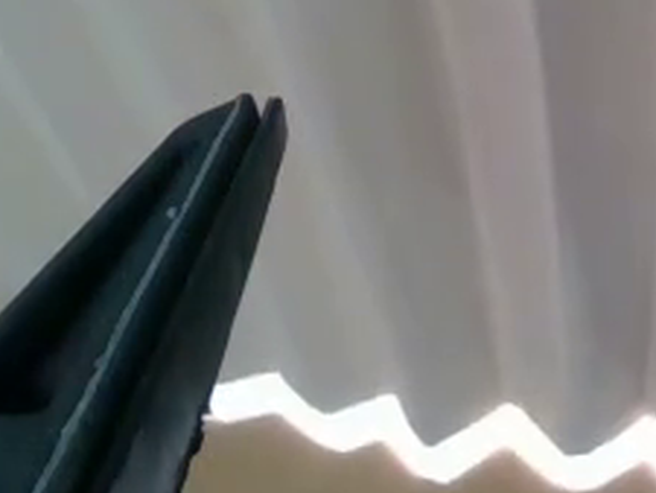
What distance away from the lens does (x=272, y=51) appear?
0.94 metres

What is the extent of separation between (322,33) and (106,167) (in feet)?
1.28

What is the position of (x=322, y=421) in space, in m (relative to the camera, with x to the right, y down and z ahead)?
(-0.002, 0.244, 1.417)

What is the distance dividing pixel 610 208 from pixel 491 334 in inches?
12.29

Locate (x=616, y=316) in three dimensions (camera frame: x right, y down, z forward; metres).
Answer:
(0.314, 0.078, 1.028)

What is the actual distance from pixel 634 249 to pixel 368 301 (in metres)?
0.35

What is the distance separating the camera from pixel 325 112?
97.0 cm

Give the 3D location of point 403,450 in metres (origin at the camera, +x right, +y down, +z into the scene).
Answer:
(0.106, 0.275, 1.343)

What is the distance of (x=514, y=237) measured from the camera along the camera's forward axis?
100.7 cm

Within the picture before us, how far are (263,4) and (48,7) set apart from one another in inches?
9.83

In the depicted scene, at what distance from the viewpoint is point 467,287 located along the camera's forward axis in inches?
44.44

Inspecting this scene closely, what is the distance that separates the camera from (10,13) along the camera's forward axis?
3.465 ft

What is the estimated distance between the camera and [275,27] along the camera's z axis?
91.5 cm

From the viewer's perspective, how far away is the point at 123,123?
44.15 inches

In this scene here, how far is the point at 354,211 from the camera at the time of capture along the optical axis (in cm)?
106.4

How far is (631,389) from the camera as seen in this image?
3.713ft
